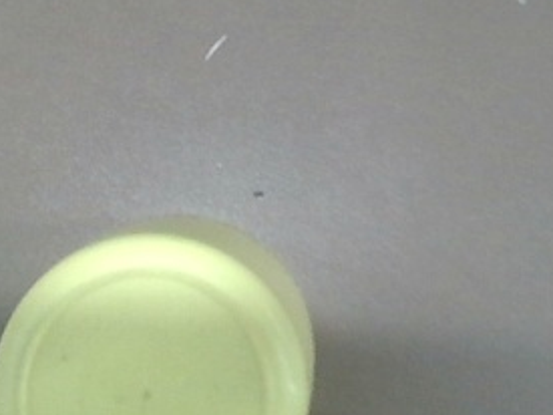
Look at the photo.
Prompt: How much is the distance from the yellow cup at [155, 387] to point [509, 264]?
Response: 13cm.

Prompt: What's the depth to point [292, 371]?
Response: 14cm.

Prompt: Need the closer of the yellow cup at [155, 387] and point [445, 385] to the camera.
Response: The yellow cup at [155, 387].

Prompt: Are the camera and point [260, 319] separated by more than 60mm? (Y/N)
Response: Y.

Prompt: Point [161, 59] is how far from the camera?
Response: 22cm.

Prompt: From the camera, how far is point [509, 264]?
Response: 23cm.

